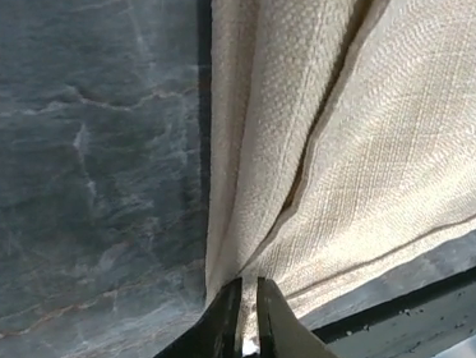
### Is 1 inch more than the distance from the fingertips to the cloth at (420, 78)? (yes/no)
No

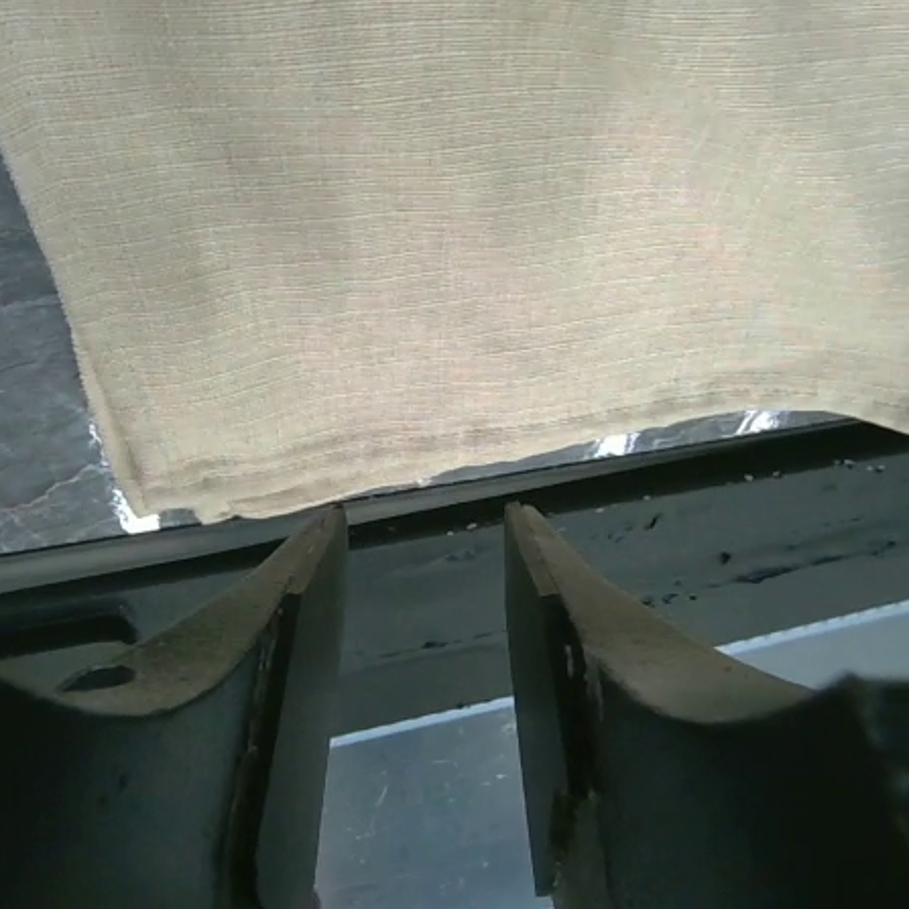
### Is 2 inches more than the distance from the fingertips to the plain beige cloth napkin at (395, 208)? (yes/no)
No

